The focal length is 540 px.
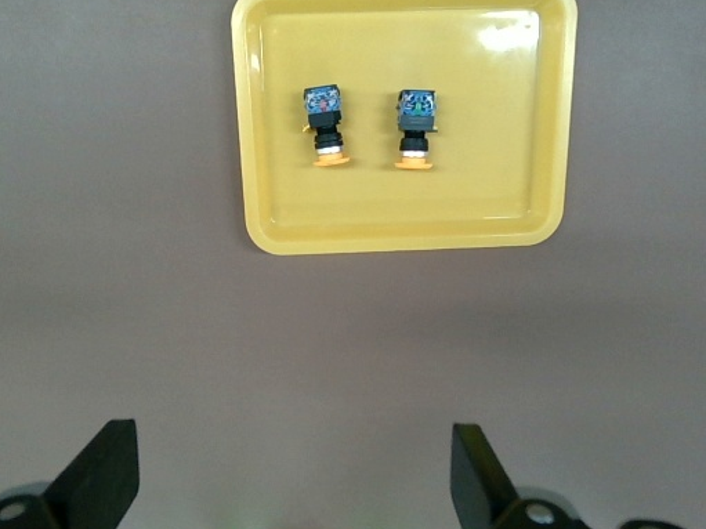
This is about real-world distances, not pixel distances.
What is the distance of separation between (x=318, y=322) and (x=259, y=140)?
21.4 cm

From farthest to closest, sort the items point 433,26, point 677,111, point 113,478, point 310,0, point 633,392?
point 633,392, point 677,111, point 433,26, point 310,0, point 113,478

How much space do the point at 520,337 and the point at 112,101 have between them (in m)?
0.518

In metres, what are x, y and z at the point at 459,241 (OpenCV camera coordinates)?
(0.114, -0.026, 0.577)

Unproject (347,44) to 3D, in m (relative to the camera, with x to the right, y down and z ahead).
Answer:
(-0.006, -0.223, 0.531)

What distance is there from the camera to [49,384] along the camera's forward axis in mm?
613

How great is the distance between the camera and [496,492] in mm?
118

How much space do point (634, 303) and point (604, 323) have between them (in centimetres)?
4.2

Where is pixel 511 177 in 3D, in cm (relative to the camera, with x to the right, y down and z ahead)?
(17.2, -9.5, 58.3)

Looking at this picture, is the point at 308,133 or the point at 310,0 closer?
the point at 310,0

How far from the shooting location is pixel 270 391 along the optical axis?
63.3 centimetres

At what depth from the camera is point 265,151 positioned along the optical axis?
553mm

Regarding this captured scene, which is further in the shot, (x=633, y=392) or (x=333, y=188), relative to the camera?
(x=633, y=392)

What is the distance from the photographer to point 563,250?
0.606 metres

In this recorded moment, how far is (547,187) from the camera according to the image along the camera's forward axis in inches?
22.45

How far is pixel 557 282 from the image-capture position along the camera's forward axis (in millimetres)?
617

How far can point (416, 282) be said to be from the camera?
1.988ft

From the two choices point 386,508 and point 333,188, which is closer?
point 333,188

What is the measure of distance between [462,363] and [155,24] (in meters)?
0.497

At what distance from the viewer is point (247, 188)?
543 mm

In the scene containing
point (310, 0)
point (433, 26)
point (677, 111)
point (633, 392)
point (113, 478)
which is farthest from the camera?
point (633, 392)

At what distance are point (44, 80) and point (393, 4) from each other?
1.176ft

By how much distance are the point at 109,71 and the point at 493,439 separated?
0.604 metres
